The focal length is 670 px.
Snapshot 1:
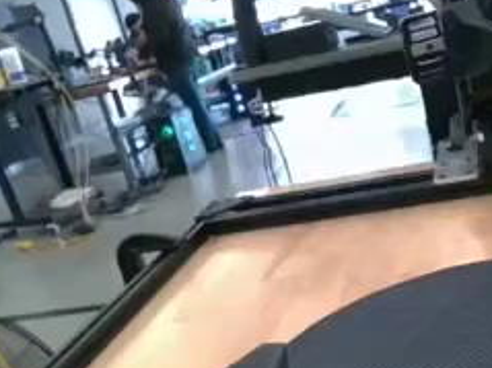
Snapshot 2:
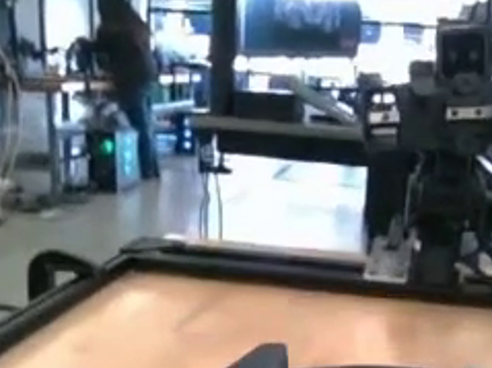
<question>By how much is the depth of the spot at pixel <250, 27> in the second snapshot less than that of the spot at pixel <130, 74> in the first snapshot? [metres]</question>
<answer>3.71 m</answer>
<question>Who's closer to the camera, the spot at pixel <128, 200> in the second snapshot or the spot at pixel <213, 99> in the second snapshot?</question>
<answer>the spot at pixel <213, 99> in the second snapshot</answer>
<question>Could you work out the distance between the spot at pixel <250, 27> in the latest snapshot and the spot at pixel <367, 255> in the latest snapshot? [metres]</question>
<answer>approximately 0.52 m</answer>
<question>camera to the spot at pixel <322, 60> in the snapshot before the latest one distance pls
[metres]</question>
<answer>approximately 1.18 m</answer>
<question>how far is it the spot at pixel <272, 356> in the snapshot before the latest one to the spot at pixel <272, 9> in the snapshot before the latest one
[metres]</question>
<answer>approximately 1.20 m</answer>
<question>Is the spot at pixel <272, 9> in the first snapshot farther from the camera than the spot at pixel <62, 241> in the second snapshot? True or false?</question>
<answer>false</answer>
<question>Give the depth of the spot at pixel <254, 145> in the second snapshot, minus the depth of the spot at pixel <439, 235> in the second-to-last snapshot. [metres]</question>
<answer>0.60 m</answer>
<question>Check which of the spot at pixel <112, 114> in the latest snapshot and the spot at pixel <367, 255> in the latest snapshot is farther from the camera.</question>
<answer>the spot at pixel <112, 114> in the latest snapshot</answer>
